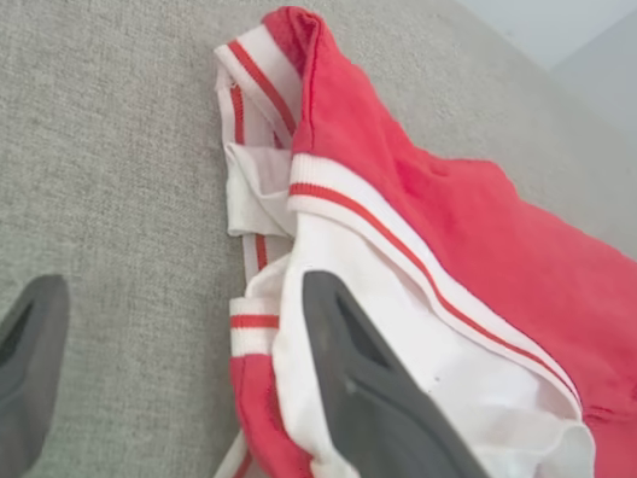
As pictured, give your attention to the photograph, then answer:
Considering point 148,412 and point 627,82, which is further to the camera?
point 627,82

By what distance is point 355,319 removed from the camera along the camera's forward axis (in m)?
0.096

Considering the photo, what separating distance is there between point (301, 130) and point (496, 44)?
13.47 inches

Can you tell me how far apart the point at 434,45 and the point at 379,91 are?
0.335ft

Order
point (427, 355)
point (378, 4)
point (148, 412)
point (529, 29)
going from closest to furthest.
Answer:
point (148, 412), point (427, 355), point (378, 4), point (529, 29)

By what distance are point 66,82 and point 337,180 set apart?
3.38 inches

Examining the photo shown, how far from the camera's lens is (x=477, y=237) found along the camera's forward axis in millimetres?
238

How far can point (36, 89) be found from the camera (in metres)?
0.158

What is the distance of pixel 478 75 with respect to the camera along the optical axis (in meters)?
0.394

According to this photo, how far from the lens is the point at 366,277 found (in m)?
0.182

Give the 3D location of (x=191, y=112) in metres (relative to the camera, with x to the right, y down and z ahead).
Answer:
(-0.043, -0.043, 0.197)

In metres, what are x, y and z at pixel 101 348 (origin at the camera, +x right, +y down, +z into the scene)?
(-0.055, 0.028, 0.145)

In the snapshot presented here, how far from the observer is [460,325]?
8.47 inches

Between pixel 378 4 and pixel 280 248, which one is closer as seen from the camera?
pixel 280 248

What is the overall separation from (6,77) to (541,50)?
809 millimetres

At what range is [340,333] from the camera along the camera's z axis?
9.3cm

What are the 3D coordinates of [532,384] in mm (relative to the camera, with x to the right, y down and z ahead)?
(73, 51, 223)

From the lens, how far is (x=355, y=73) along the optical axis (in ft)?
0.659

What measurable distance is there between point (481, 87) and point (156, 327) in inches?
11.63

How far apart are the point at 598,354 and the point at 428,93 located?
15.0cm

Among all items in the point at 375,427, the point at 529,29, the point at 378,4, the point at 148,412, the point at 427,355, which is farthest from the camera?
the point at 529,29

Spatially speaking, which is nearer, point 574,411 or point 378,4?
point 574,411

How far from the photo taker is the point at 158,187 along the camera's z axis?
0.175m
